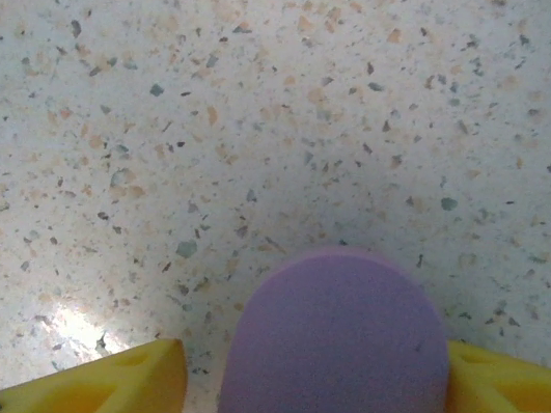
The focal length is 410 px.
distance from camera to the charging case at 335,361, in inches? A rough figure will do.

Approximately 3 inches.

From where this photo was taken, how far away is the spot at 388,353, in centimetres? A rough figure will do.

Approximately 7 centimetres.

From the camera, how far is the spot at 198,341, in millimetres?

Approximately 100 millimetres.

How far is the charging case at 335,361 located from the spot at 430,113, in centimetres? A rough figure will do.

Approximately 6 centimetres.

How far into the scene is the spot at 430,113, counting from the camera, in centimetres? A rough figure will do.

Approximately 9 centimetres.

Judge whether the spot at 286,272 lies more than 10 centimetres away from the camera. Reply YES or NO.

NO.

